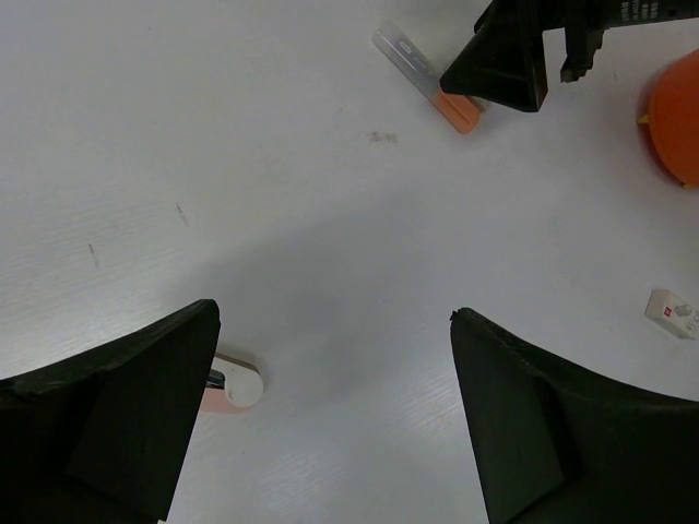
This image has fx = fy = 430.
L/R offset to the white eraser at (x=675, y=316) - 33.3 centimetres right
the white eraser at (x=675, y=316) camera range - 42.7 centimetres
